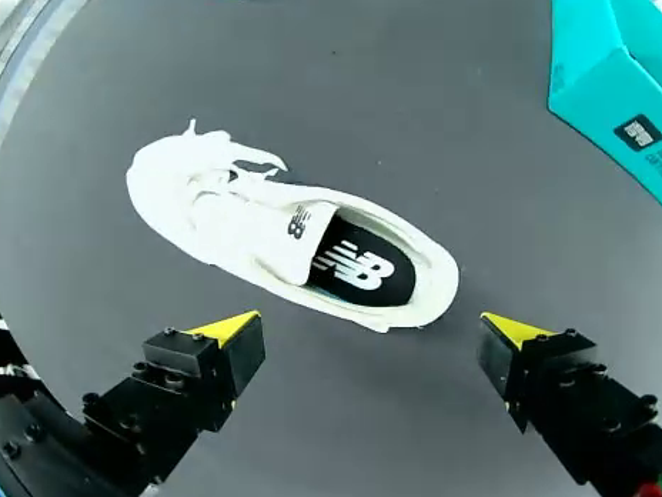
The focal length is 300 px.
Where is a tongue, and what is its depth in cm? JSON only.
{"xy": [290, 232], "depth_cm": 16.7}
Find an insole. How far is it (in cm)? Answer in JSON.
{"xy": [363, 270], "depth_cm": 22.2}
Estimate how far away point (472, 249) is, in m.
0.27
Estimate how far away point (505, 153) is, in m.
0.29
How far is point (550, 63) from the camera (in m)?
0.33
